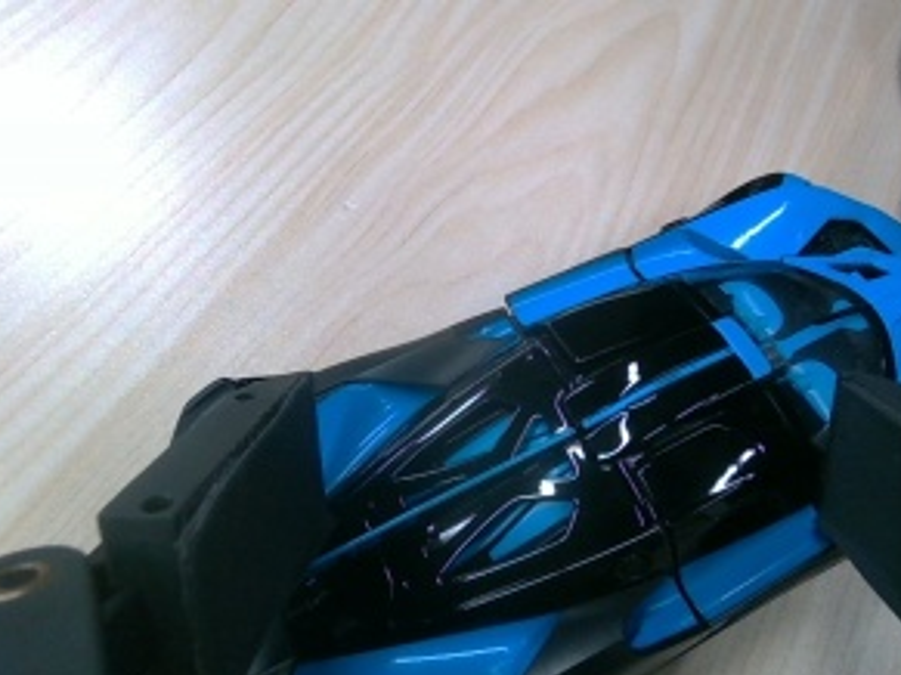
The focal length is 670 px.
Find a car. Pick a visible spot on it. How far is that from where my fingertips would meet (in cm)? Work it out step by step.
Where the fingertips would meet: pixel (565, 416), depth ≈ 11.4 cm
Car: pixel (574, 444), depth ≈ 10.1 cm
Forward = object depth − fingertip depth = 10.1 − 11.4 = -1.3 cm
Right of the fingertips ≈ 0.0 cm
Down from the fingertips ≈ 0.3 cm
Straight-line distance = √(forward² + right² + down²) = √((-1.3)² + 0.0² + 0.3²) = 1.3 cm
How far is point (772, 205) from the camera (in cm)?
13.1
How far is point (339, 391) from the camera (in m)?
0.098
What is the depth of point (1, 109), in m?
0.186
